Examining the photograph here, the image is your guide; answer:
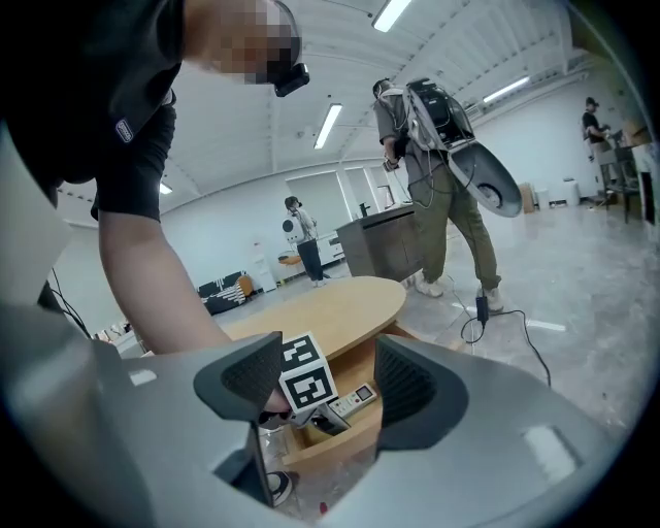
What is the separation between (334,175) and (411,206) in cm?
349.9

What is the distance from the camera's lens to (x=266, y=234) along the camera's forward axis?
3.590 meters

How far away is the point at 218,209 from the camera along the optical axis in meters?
3.208

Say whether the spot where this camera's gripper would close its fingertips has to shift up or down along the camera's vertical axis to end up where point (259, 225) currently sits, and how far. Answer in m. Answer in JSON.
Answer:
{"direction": "up", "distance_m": 0.877}

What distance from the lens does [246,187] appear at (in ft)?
11.181

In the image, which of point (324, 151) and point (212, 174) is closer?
point (212, 174)

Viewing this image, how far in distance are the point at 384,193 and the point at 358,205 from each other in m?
1.269

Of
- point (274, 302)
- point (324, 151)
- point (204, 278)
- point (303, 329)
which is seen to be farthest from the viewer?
point (324, 151)

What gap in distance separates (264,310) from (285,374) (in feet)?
1.982

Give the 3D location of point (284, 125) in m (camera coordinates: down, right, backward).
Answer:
(-2.408, -0.784, -2.239)

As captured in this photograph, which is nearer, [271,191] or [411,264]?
[411,264]

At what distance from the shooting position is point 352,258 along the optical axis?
147.9 centimetres

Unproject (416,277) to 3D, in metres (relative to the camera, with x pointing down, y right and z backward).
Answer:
(0.195, 0.941, -1.537)

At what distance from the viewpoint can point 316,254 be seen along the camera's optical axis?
2453 mm

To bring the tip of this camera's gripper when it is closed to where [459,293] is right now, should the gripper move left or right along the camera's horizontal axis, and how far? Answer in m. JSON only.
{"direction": "right", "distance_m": 1.011}

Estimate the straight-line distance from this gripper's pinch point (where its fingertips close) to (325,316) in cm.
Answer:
40.2

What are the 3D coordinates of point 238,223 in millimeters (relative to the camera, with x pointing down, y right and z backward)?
(-865, -2115, -3378)

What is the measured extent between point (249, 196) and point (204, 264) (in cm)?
195.4

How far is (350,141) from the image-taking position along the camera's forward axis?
3.311m

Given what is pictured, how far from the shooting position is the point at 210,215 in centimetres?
315.8

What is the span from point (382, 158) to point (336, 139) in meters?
2.057

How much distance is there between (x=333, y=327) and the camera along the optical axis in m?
0.408

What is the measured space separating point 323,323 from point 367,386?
21.0 centimetres

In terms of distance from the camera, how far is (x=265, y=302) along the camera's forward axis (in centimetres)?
257.4

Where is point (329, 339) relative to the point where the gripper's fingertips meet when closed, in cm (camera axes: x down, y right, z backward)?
(14.3, 1.1, -25.2)

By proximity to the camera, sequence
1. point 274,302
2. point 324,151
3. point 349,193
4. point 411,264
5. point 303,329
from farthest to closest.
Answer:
point 349,193 > point 324,151 > point 274,302 > point 411,264 > point 303,329
